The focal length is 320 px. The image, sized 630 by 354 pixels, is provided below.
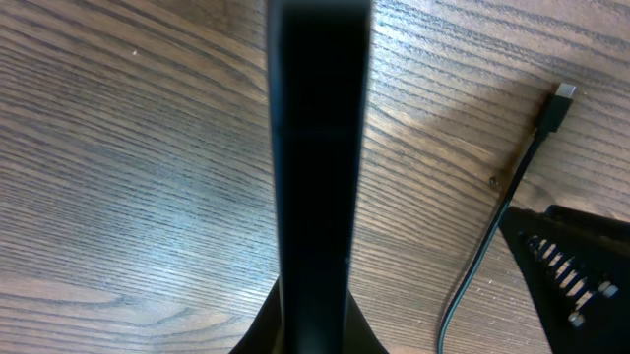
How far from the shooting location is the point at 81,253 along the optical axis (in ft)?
0.578

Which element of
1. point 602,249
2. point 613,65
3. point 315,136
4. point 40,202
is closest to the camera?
point 315,136

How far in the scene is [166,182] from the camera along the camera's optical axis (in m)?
0.168

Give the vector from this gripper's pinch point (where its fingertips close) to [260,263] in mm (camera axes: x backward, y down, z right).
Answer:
(-104, 19, -33)

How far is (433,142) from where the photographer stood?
0.606ft

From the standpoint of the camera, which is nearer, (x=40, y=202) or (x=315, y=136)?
(x=315, y=136)

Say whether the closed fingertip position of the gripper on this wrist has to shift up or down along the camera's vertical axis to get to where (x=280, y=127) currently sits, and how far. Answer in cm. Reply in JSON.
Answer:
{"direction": "up", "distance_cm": 4.1}

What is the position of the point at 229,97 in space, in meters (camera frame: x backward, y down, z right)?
(-0.155, -0.039, -0.042)

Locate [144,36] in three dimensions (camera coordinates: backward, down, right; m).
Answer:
(-0.139, -0.062, -0.075)

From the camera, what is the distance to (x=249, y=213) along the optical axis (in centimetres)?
18.4

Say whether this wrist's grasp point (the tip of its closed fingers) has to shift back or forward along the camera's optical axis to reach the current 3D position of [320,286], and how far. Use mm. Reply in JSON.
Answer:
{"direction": "back", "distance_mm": 38}

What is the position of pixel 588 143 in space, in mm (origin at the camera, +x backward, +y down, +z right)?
(-204, -23, 176)

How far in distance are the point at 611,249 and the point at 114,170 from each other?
234 mm

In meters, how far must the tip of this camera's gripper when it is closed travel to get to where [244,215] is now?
0.098

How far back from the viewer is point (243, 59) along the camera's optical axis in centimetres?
14.9

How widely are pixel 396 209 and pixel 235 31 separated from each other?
13.4cm

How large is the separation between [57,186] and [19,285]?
70 mm

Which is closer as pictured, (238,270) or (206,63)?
(206,63)

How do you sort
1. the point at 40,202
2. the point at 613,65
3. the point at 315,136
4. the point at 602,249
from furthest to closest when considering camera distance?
the point at 613,65
the point at 40,202
the point at 602,249
the point at 315,136

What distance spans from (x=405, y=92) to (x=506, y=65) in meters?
0.059

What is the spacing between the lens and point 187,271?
0.633 feet

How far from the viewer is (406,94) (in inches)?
6.70

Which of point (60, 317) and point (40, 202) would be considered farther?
point (60, 317)

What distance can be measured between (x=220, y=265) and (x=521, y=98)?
20.3 cm

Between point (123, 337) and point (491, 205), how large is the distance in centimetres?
25.7

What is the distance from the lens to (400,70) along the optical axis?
0.164m

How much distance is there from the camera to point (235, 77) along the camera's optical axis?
5.99 inches
